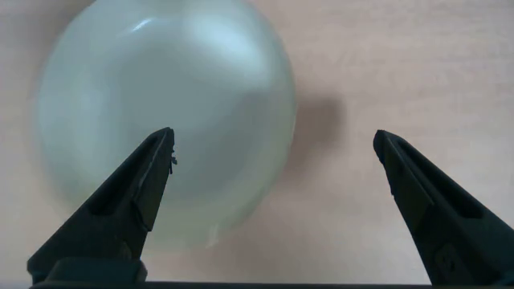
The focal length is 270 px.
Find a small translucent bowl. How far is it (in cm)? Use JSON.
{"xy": [161, 104], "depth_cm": 19.0}
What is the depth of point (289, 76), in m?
0.18
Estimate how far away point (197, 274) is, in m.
0.17
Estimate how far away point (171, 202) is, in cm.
18.1
